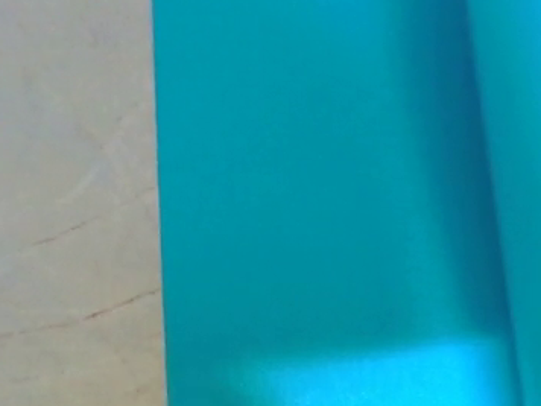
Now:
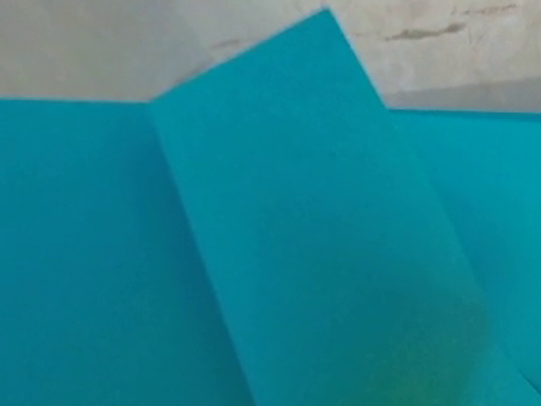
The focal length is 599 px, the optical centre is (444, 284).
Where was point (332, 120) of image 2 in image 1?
out of view
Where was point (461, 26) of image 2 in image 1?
out of view
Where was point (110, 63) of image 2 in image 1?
out of view
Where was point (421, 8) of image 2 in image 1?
out of view
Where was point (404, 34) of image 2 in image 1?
out of view
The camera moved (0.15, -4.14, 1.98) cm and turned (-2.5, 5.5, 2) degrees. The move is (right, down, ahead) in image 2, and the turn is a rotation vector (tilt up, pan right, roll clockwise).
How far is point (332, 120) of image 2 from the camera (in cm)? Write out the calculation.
Match in image 1: out of view, so can't triangulate
Estimated depth ~ 6.1 cm
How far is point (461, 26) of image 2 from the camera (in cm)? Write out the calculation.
Match in image 1: out of view, so can't triangulate
Estimated depth ~ 6.8 cm
